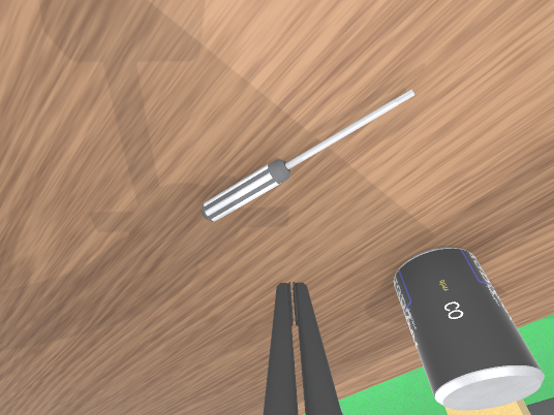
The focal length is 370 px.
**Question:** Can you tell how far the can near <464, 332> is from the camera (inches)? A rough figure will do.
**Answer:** 10 in.

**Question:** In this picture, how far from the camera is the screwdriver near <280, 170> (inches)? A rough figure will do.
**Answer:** 9 in.

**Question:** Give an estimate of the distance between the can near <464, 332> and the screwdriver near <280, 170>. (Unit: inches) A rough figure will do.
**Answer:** 7 in.

